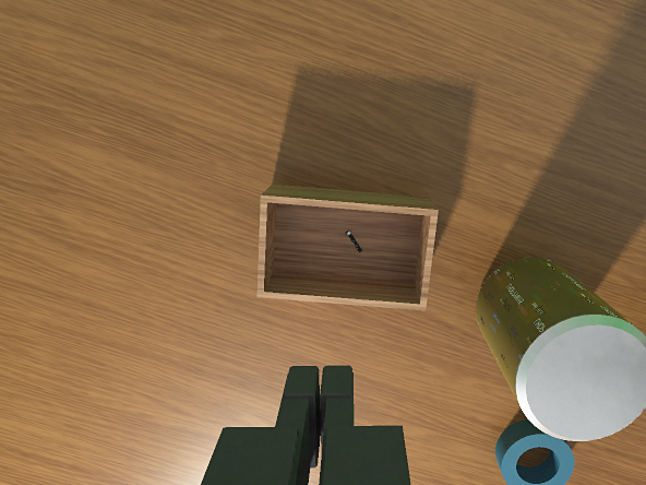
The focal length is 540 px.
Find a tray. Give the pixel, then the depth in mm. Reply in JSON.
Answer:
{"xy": [330, 257], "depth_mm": 371}

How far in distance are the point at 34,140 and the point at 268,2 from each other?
0.18 meters

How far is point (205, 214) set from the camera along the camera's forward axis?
0.37m

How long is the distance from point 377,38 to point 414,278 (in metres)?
0.16

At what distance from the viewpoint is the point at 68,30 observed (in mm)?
347

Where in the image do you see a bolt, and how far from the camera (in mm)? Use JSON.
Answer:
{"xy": [354, 240], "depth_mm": 363}

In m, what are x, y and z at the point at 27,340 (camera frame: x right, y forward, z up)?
(-0.215, 0.406, -0.071)

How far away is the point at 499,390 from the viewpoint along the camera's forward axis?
39.2cm

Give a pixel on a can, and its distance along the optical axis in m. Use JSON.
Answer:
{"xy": [565, 351], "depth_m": 0.264}

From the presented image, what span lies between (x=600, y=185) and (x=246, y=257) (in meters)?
0.25

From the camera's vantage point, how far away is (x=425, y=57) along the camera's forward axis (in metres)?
0.34

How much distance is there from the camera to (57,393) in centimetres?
41.6

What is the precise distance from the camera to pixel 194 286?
1.268ft

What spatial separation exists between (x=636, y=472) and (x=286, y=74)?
1.302 ft

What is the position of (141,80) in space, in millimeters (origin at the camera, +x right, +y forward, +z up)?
(-116, 352, 104)

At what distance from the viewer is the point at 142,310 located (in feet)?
1.29

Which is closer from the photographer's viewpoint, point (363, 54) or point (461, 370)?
point (363, 54)

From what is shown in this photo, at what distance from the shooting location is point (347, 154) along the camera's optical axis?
0.35 meters
